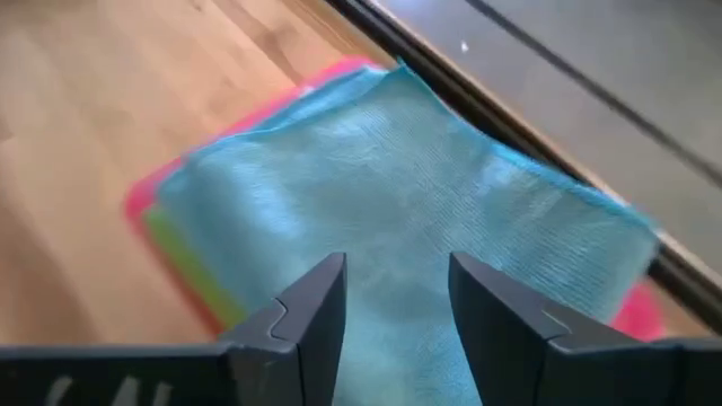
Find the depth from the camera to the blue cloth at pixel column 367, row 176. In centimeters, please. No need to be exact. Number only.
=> 19
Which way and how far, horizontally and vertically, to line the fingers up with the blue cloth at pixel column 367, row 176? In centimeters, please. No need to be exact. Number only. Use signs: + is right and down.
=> [-1, 0]
